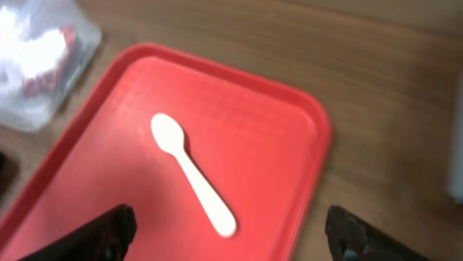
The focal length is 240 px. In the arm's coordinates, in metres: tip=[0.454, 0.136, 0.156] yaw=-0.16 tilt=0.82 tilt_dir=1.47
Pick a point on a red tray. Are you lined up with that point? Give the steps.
Red tray: pixel (282, 138)
Where the gripper would land if it went straight down: (239, 222)
Offset right in the picture ~ 0.051 m
Offset up in the picture ~ 0.092 m
Picture right, in the arm's axes = (cos(yaw), sin(yaw)) = (cos(-0.16), sin(-0.16)) = (0.987, -0.159)
Picture up, in the arm's axes = (-sin(yaw), cos(yaw)) = (0.159, 0.987)
Move = offset right * picture right + offset up * picture up = 0.051 * (0.987, -0.159) + 0.092 * (0.159, 0.987) = (0.065, 0.083) m
New position = tip + move = (0.454, 0.136) + (0.065, 0.083) = (0.519, 0.219) m
Distance to move = sqrt(0.065**2 + 0.083**2) = 0.105 m
Lined up (within 0.02 m)? 0.105 >= 0.02, so no
